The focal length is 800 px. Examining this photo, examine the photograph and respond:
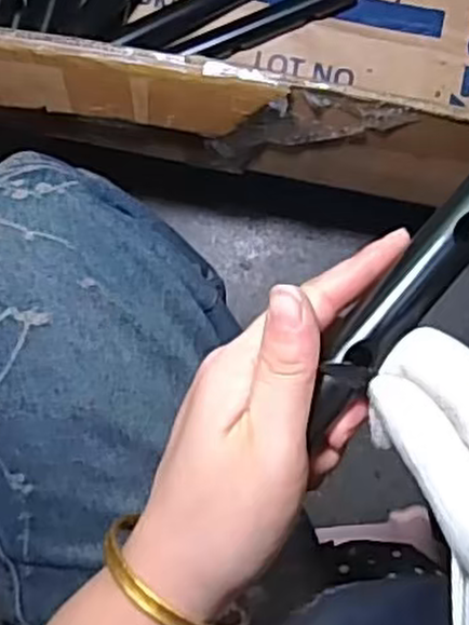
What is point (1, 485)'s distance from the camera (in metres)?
0.46

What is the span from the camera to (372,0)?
63.5 cm

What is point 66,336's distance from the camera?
43.8 cm

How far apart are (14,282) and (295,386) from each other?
205mm

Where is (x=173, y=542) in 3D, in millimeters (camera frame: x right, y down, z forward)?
(-20, 77, 289)

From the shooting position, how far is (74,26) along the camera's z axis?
0.63m

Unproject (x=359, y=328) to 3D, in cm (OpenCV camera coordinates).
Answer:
(4.8, 0.6, 30.6)

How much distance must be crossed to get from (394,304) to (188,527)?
0.354 ft

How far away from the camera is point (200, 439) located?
0.29m

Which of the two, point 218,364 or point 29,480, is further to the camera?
point 29,480

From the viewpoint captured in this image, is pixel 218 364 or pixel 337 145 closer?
pixel 218 364

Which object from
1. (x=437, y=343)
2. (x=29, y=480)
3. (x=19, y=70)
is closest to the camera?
(x=437, y=343)

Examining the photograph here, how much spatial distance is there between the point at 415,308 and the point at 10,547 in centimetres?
28.0

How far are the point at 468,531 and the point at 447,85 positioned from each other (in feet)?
1.46

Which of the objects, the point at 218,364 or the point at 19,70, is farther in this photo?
the point at 19,70

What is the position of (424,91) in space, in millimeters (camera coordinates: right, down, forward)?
(152, -177, 622)

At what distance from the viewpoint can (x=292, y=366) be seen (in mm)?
283

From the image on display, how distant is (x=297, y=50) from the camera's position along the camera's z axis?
2.067 ft

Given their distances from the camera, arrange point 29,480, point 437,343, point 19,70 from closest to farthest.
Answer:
point 437,343
point 29,480
point 19,70

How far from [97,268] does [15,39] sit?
0.17 m

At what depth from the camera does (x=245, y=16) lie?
0.62 metres

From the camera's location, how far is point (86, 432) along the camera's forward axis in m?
0.45
